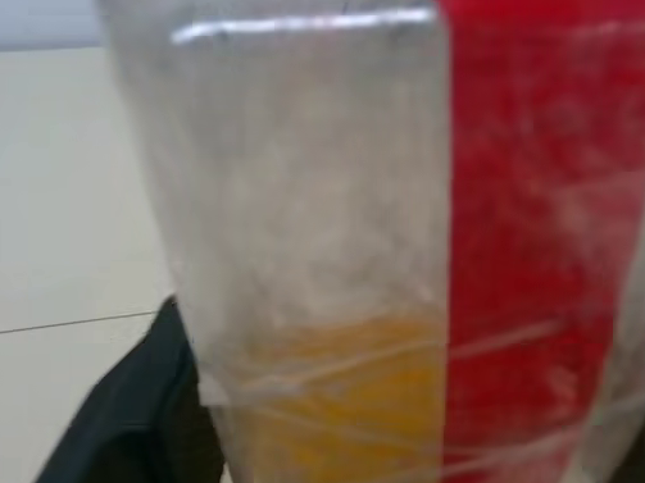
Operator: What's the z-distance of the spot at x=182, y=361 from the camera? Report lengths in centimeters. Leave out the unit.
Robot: 6.6
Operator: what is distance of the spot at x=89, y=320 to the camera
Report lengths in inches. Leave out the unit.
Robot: 7.4
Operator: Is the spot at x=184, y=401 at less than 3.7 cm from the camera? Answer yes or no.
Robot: No.
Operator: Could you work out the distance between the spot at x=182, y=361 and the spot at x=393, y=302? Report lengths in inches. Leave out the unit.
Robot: 1.4
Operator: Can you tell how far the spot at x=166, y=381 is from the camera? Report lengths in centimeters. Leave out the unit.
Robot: 6.3
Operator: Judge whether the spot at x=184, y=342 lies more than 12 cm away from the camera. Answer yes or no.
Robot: No.
